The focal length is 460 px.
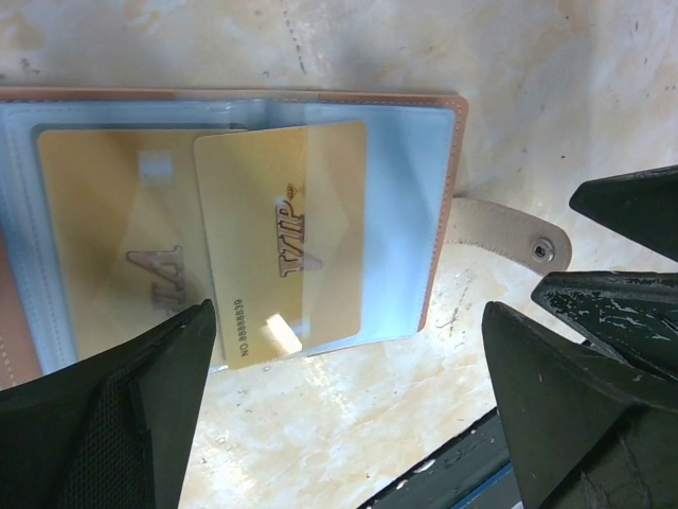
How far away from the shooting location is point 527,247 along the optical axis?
0.174 metres

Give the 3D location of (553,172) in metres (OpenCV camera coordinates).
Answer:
(0.099, -0.038, 0.207)

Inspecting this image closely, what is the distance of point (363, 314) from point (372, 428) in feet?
0.289

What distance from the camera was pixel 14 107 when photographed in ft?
0.358

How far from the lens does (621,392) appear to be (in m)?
0.076

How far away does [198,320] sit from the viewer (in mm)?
133

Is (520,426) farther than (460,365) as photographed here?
No

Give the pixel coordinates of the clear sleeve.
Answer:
(397, 202)

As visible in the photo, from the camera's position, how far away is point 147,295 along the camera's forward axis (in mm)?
142

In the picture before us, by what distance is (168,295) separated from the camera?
14.5cm

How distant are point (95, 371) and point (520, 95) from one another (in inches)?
6.82

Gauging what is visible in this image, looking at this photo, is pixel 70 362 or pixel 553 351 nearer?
pixel 553 351

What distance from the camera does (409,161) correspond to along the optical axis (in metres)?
0.160

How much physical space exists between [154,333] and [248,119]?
0.215 feet

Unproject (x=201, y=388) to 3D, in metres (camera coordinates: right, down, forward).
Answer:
(-0.041, 0.040, 0.137)

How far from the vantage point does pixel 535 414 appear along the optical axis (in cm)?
10.6

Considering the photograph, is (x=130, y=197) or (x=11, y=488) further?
(x=130, y=197)
